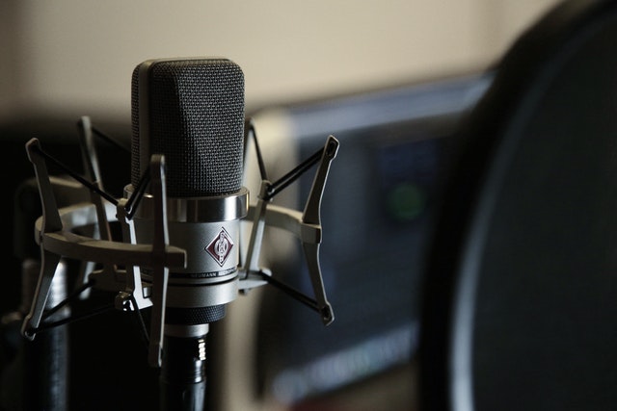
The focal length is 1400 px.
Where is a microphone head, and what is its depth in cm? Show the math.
Position in the image: (189, 123)
Edge pixels: (176, 59), (203, 195)
Apparent size = sqrt((203 - 176)**2 + (195 - 59)**2) = 139 px
Real size ~ 6.4 cm
Depth = focal length * real size / apparent size = 1400 * 6.4 / 139 = 64.5 cm
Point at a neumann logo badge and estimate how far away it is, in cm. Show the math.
Position in the image: (221, 246)
Edge pixels: (217, 262), (224, 228)
Apparent size = sqrt((224 - 217)**2 + (262 - 228)**2) = 35 px
Real size ~ 1.6 cm
Depth = focal length * real size / apparent size = 1400 * 1.6 / 35 = 64.0 cm
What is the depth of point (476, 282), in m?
0.688
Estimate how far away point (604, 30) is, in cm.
65.7
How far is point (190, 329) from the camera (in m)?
0.648
